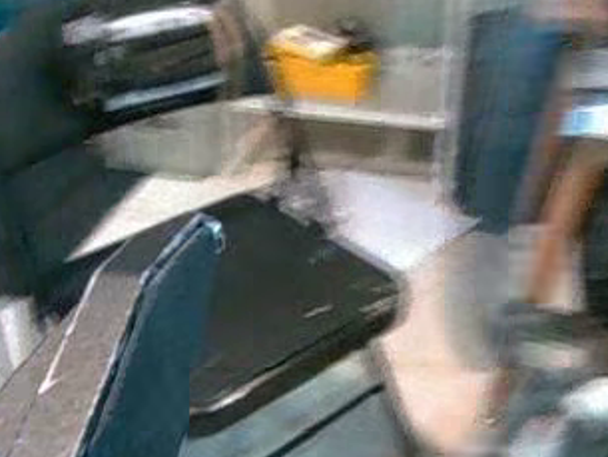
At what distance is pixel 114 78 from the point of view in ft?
3.188

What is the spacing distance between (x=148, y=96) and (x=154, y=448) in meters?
0.951

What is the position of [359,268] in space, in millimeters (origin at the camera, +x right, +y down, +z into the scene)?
(75, 51, 1082)

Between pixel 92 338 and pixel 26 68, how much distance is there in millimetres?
927

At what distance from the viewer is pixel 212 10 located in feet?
3.437

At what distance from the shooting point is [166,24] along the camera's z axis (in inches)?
40.20

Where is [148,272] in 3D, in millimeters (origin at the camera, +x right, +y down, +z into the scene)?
(-16, 4, 88)

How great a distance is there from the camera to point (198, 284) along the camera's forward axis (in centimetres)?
10.4

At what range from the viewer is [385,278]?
3.508 feet

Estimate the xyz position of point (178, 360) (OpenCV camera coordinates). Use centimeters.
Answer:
(-1.4, 1.5, 9.6)

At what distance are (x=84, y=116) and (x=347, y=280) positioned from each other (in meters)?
0.385

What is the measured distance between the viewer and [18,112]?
0.932 metres

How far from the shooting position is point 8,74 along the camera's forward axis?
3.027ft

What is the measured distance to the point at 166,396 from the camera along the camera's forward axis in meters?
0.092

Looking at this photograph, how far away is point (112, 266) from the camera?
3.59 inches
